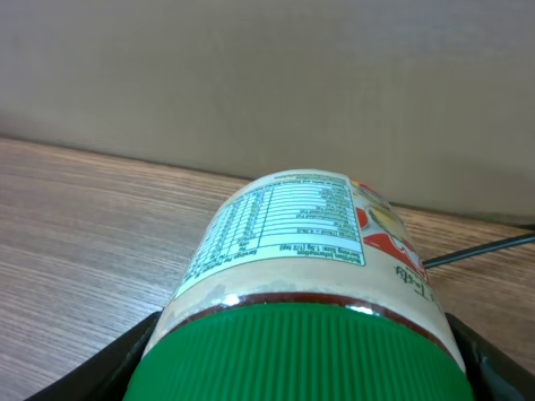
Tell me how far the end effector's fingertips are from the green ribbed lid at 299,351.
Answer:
About 4.1 centimetres
